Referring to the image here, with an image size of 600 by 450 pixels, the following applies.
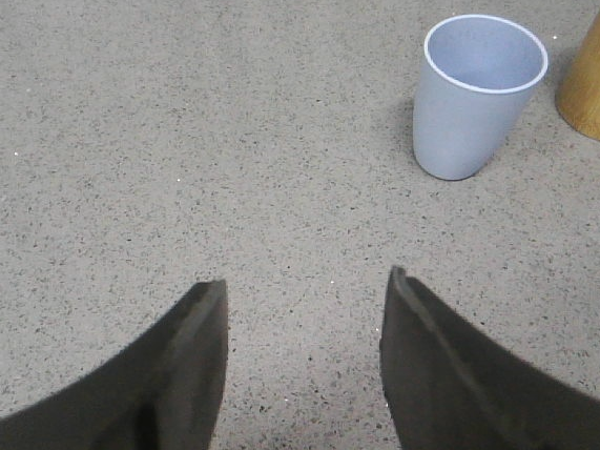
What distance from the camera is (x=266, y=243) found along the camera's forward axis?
0.373m

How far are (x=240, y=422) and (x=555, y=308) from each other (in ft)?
0.706

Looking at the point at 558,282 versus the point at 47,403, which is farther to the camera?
the point at 558,282

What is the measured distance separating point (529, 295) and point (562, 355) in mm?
42

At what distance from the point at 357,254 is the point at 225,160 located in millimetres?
134

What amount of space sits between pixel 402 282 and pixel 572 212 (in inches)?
12.92

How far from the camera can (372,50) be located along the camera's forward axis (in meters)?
0.488

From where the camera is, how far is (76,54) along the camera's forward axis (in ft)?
1.585

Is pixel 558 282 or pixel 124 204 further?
pixel 124 204

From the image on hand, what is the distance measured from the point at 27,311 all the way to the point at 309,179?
0.705ft

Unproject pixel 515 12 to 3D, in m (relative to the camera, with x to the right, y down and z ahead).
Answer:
(0.222, -0.219, 0.520)

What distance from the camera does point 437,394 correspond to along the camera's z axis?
89 mm

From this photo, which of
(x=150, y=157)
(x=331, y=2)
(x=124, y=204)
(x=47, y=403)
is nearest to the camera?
(x=47, y=403)

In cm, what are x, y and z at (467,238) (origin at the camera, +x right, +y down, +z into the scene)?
(12.1, 0.9, 37.4)

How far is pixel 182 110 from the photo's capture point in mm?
444

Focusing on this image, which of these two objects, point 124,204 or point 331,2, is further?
point 331,2

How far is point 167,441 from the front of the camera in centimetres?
8.2

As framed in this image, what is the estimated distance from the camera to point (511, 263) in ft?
1.193

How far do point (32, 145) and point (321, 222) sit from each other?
0.246m

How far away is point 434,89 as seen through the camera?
32.7 cm

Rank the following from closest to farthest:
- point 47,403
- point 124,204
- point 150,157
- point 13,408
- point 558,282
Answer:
point 47,403
point 13,408
point 558,282
point 124,204
point 150,157

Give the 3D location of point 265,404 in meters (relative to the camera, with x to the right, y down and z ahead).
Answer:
(-0.020, 0.106, 0.314)

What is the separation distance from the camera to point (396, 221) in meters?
0.382
